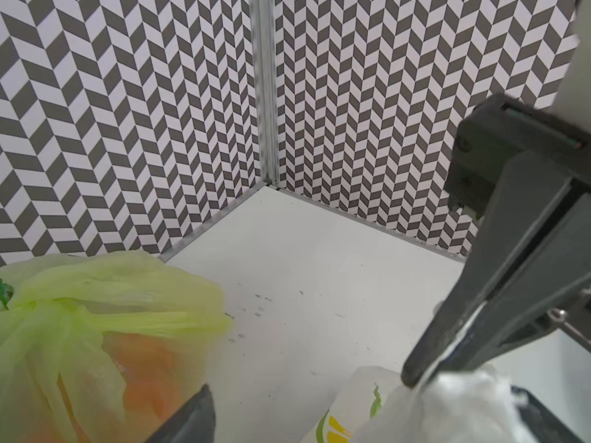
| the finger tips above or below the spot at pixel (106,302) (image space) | below |
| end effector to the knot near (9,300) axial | 0.14 m |
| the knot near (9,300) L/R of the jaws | left |
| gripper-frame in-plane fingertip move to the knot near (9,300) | left 0.27 m, down 0.09 m |
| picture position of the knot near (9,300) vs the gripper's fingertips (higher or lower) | higher |
